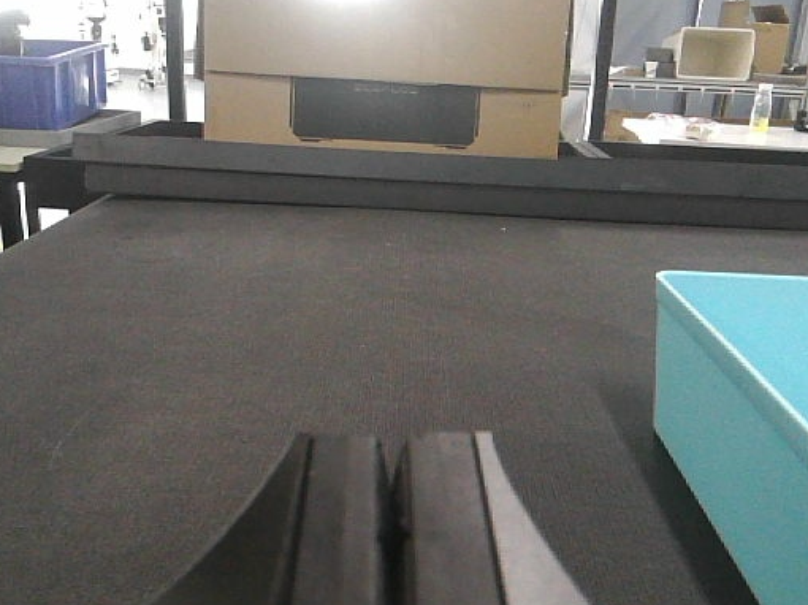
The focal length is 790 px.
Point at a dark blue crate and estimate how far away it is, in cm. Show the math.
Pixel: (7, 83)
Edges: (6, 129), (8, 55)
Size in the image = √((8 − 6)² + (129 − 55)²) = 74 px
Physical size ≈ 13.0 cm
Depth = focal length × physical size ÷ size in the image = 790 × 13.0 ÷ 74 = 138.8 cm
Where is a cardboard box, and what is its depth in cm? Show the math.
Pixel: (387, 59)
Edges: (204, 53), (568, 73)
Size in the image = √((568 − 204)² + (73 − 53)²) = 365 px
Physical size ≈ 45.9 cm
Depth = focal length × physical size ÷ size in the image = 790 × 45.9 ÷ 365 = 99.3 cm
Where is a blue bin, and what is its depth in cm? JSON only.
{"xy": [791, 441], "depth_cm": 29.9}
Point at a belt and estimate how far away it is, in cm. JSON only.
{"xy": [206, 346], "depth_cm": 57.2}
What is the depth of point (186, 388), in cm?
50.5
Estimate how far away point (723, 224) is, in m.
1.003
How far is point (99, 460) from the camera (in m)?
0.422
